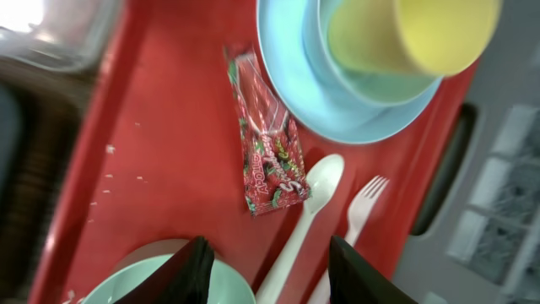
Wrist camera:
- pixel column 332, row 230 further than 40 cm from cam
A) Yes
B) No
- B) No
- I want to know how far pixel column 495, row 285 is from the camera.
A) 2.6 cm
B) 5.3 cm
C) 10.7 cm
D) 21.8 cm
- D) 21.8 cm
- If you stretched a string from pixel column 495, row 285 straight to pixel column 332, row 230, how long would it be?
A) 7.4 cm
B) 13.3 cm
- B) 13.3 cm
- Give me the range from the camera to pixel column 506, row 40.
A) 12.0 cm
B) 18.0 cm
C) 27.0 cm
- C) 27.0 cm
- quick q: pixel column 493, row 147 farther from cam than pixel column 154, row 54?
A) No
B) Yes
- B) Yes
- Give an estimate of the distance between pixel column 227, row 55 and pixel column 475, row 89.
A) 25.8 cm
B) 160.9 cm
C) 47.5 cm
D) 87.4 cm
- A) 25.8 cm
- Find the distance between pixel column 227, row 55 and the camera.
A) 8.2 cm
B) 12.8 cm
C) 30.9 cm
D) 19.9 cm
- D) 19.9 cm
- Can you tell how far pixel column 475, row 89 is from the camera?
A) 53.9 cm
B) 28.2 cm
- B) 28.2 cm
